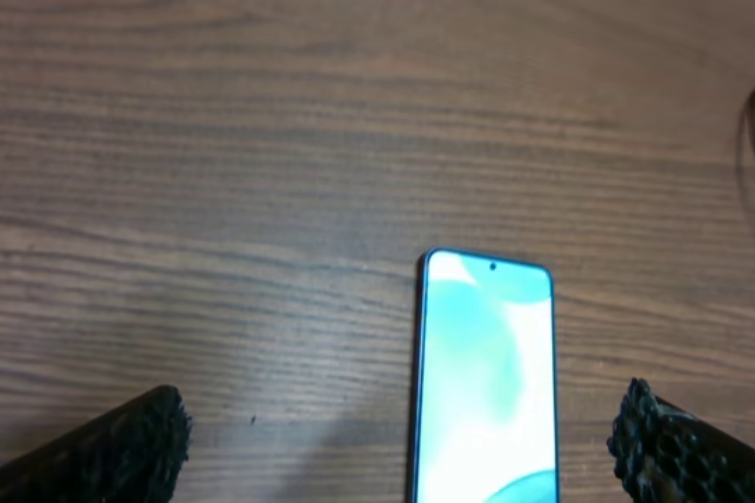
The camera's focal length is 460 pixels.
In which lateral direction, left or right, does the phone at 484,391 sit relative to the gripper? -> right
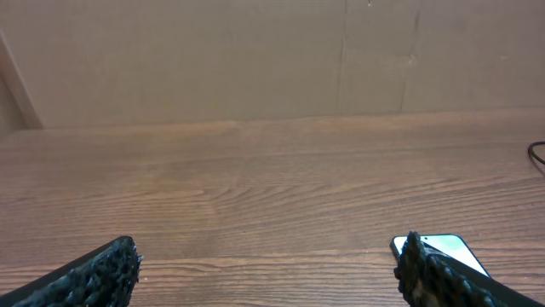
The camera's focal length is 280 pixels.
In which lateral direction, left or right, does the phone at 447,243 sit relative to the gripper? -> right
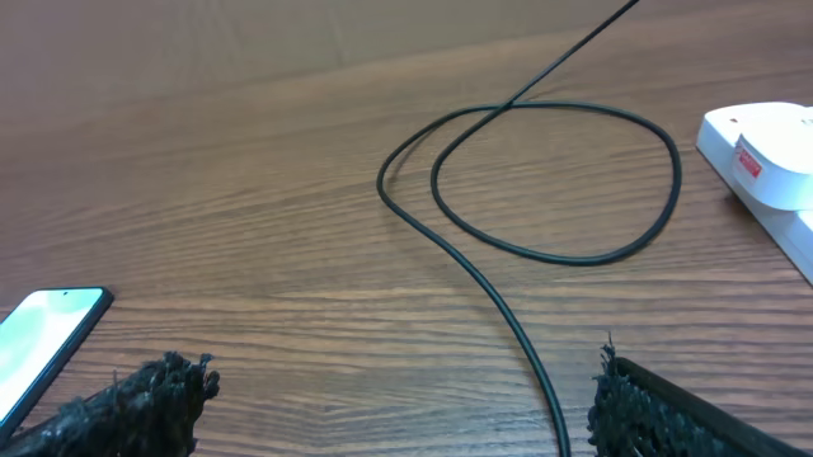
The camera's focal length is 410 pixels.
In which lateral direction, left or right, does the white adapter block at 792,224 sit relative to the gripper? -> right
